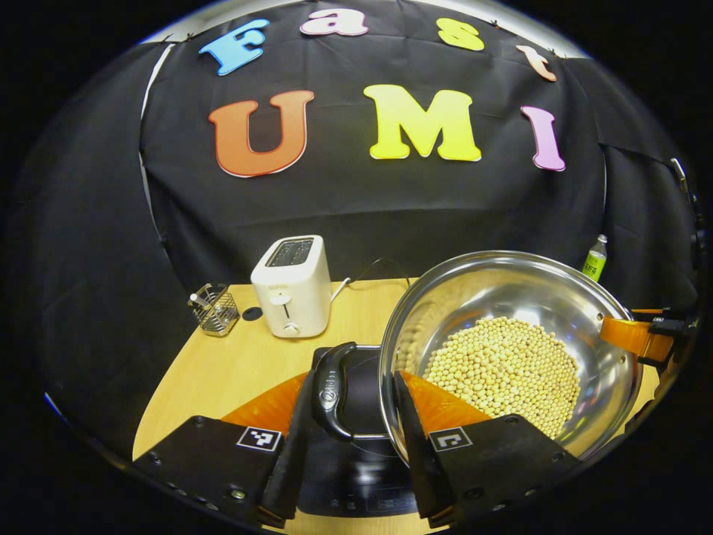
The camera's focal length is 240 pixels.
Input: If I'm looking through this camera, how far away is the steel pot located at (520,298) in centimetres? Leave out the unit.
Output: 21.2
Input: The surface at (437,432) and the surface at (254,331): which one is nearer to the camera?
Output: surface at (437,432)
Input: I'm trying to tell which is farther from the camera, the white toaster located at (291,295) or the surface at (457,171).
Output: surface at (457,171)
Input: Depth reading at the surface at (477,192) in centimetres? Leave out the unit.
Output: 60.6
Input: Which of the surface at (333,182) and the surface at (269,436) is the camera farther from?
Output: surface at (333,182)
